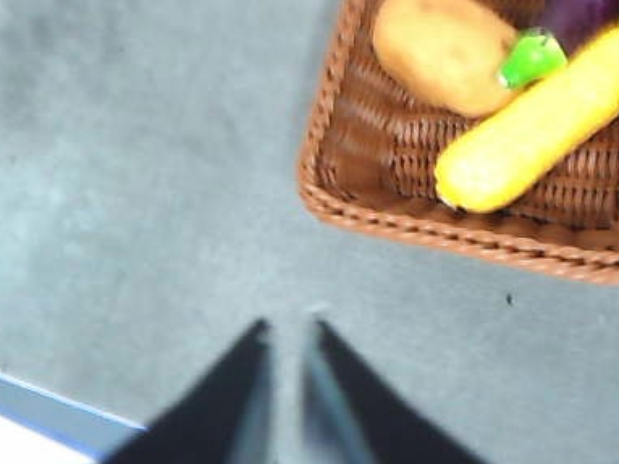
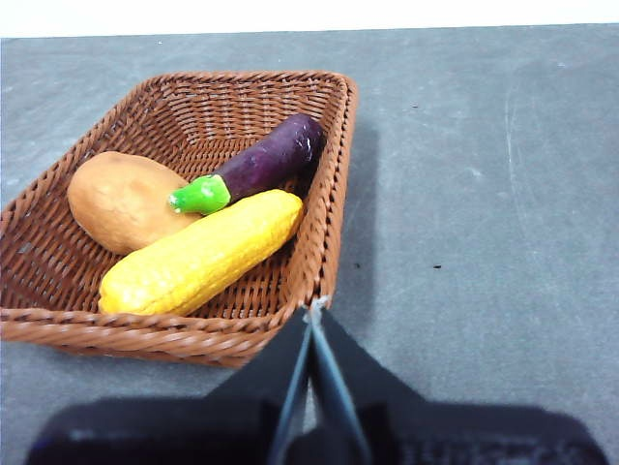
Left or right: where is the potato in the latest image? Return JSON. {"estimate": "left"}
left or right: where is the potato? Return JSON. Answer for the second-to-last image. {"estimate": "right"}
